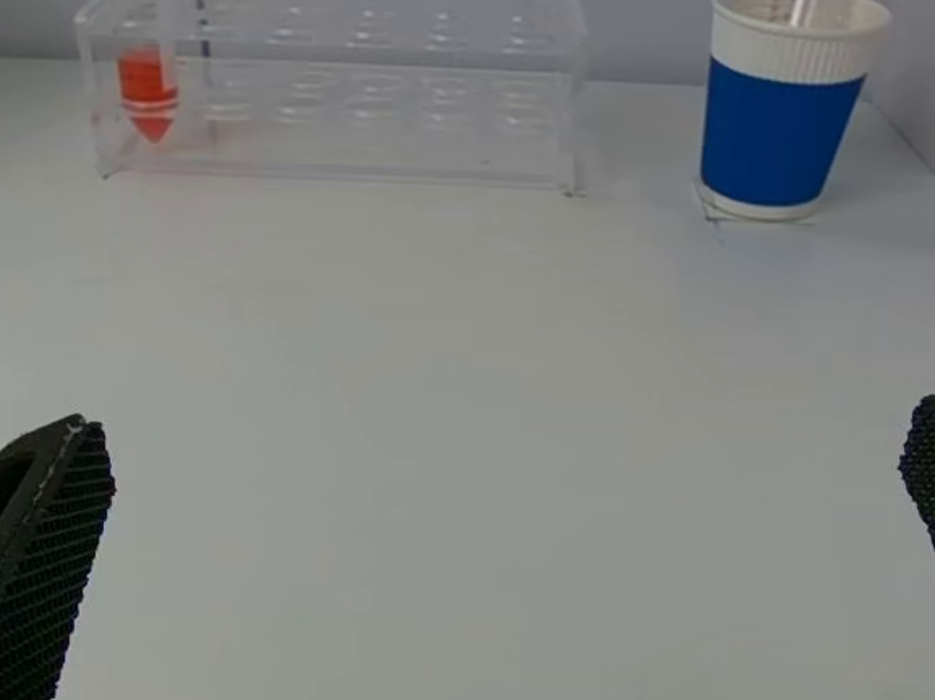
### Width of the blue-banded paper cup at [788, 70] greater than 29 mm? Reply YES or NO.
YES.

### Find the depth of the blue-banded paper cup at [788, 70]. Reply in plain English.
Looking through the camera, the blue-banded paper cup at [788, 70] is about 452 mm away.

